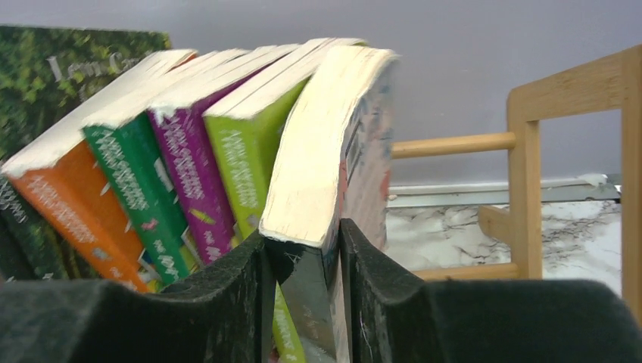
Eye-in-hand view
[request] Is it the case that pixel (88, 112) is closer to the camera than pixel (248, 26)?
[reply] Yes.
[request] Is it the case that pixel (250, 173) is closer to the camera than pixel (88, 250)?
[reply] Yes.
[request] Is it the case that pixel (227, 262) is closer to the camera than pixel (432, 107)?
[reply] Yes.
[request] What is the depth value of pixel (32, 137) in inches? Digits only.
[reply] 5.5
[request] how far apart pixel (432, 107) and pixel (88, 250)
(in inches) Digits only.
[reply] 11.9
